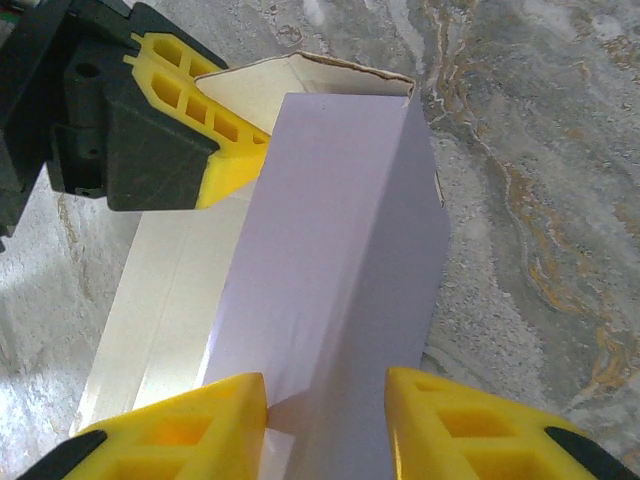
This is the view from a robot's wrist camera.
point (411, 214) distance from viewpoint = 0.132 m
point (244, 356) z distance from camera = 0.102 m
farther one between point (263, 352) and point (563, 236) = point (563, 236)
measured distance point (244, 356) to point (263, 352) = 0.006 m
